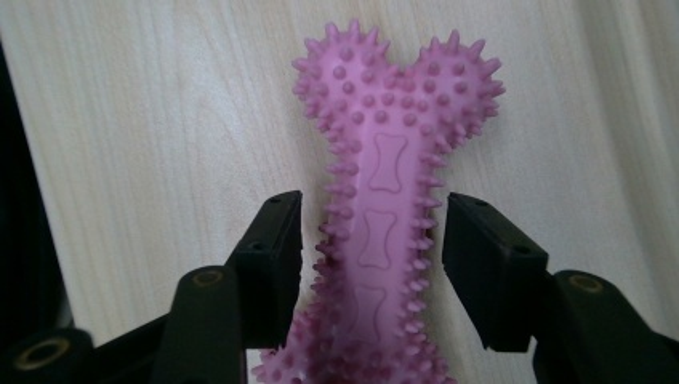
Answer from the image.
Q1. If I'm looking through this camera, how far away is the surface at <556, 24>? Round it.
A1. The surface at <556, 24> sits about 12 cm away.

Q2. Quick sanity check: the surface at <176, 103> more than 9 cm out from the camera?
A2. yes

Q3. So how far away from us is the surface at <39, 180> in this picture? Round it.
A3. The camera is 13 cm from the surface at <39, 180>.

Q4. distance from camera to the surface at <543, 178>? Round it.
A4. Roughly 12 cm.

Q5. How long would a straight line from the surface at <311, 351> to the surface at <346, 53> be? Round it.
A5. The distance is about 7 cm.

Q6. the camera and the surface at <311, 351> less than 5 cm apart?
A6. no

